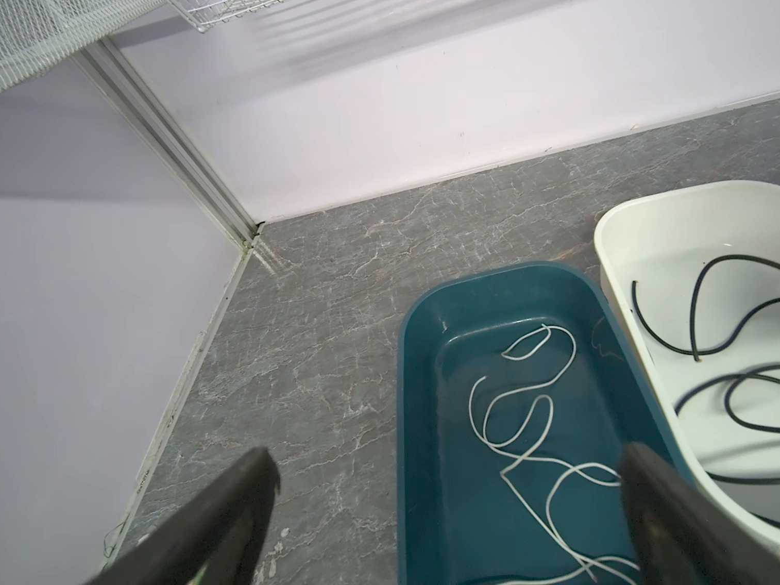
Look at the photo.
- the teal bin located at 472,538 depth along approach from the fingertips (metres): 0.078
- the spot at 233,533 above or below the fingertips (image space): below
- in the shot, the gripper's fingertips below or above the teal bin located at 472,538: above
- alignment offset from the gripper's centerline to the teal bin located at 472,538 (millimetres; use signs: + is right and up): +25, -178
